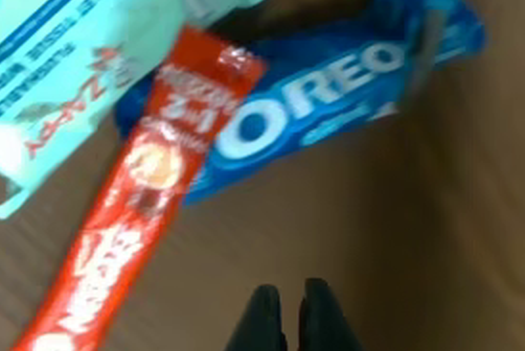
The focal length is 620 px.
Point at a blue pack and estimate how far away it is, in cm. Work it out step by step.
Location: (330, 87)
Endpoints: (300, 33), (354, 128)
Span in the image = sqrt((354 - 300)^2 + (128 - 33)^2) = 109 px
Actual span ≈ 4.6 cm
Distance from the camera = focal length * actual span / span in the image = 620 * 4.6 / 109 = 26.2 cm
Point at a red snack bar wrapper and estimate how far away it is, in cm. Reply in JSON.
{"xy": [211, 71], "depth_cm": 21.7}
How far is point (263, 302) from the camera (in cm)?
8.2
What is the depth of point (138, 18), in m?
0.21
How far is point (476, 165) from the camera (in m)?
0.35
